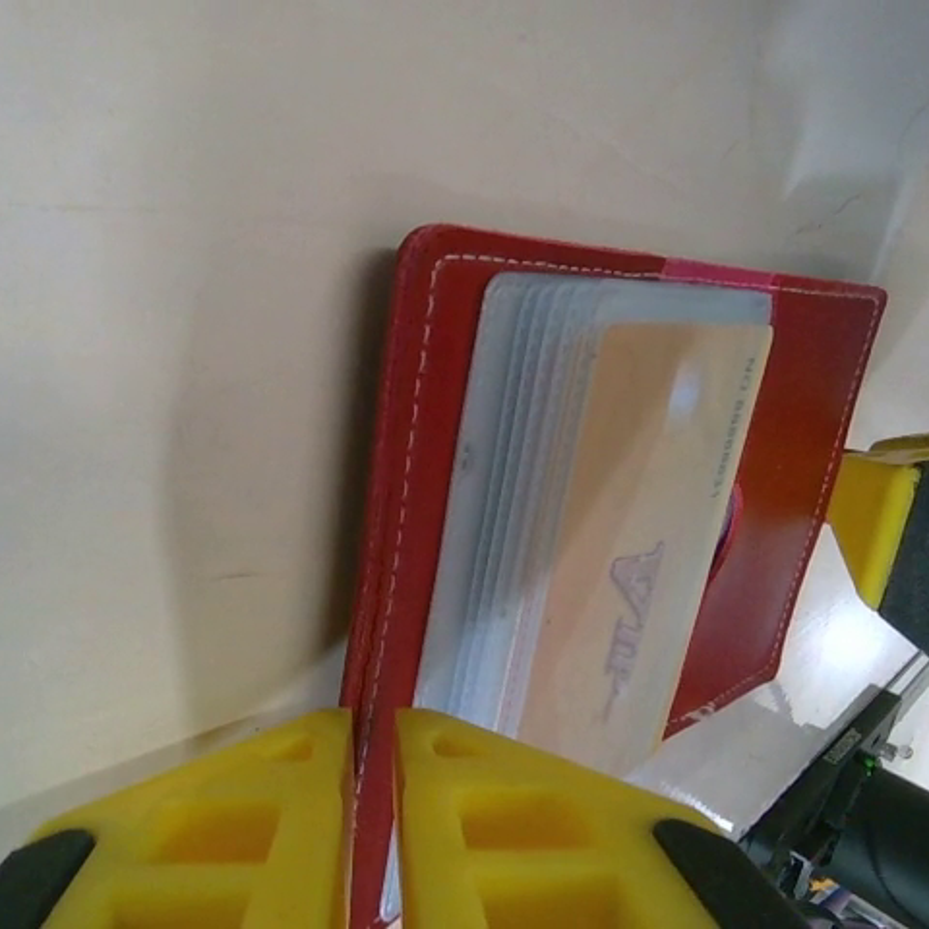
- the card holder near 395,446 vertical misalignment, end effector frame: You'd move 4 centimetres up.
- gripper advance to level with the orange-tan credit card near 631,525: 3 centimetres.
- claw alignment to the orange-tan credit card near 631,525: 4 centimetres to the right; 1 centimetre up.
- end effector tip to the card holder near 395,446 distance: 4 centimetres.
